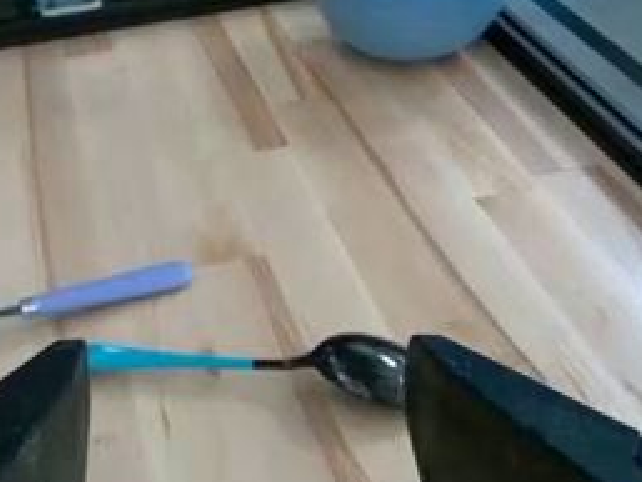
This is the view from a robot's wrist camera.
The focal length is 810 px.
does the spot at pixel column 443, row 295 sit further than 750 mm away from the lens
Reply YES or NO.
NO
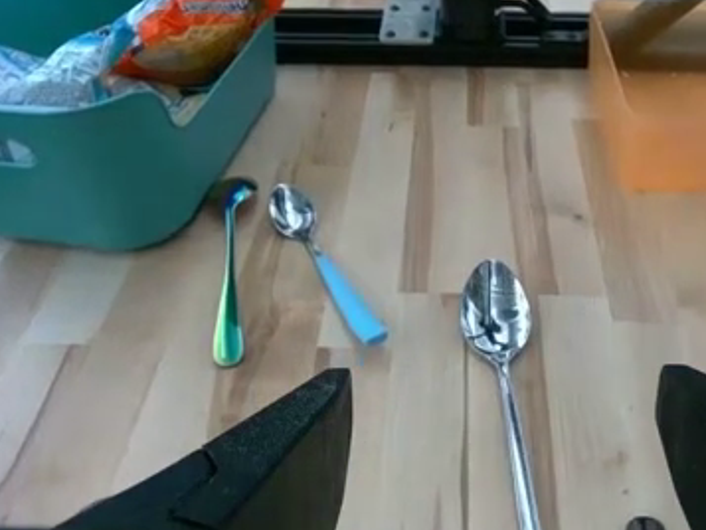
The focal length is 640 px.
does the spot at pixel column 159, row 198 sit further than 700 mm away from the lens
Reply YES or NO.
NO
